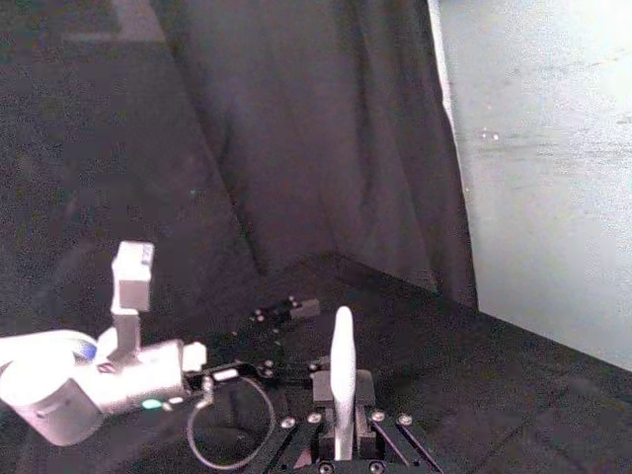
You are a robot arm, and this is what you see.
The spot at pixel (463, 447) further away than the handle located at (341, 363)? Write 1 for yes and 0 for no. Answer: 1
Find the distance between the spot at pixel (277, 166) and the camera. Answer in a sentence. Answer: The spot at pixel (277, 166) sits about 32.9 inches away.
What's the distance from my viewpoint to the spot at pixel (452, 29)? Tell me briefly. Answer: 29.9 inches, roughly.
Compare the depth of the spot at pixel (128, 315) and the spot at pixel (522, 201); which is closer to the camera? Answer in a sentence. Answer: The spot at pixel (128, 315) is nearer the lens.
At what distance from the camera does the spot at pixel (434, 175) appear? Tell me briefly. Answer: 33.8 inches or so.
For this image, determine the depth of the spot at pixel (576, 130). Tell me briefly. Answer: 25.1 inches from the camera.
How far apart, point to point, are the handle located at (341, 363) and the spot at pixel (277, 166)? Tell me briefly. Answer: About 28.5 inches apart.
